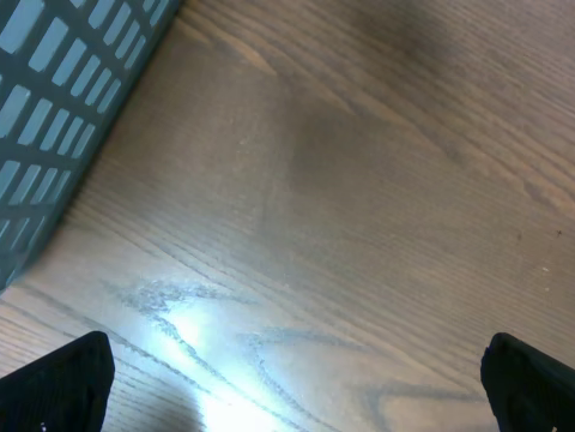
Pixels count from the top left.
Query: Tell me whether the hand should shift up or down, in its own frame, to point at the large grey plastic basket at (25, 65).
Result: up
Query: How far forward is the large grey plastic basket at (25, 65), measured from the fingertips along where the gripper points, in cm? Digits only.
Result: 11.8
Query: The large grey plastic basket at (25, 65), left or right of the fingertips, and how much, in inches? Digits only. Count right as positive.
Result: -4.9
